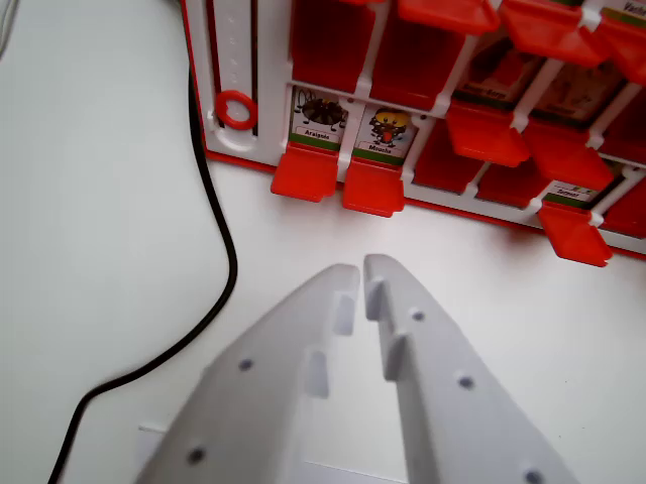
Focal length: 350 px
Depth of the red-and-white game board at pixel (234, 61) from the viewer? Roughly is fine.
=> ~0.14 m
what is distance of the spot at pixel (126, 88) to the camera
Roughly is fine.
=> ~0.19 m
If I'm looking through this camera, how far away is the spot at pixel (69, 204)? Roughly is fine.
=> ~0.19 m
How far does the spot at pixel (86, 43) lie from the point of view of this shot? Roughly is fine.
=> ~0.18 m
depth of the spot at pixel (201, 237)
Roughly is fine.
=> ~0.19 m
distance from camera to the spot at pixel (559, 436)? Roughly is fine.
=> ~0.20 m
distance camera the spot at pixel (362, 227)
Roughly is fine.
=> ~0.19 m
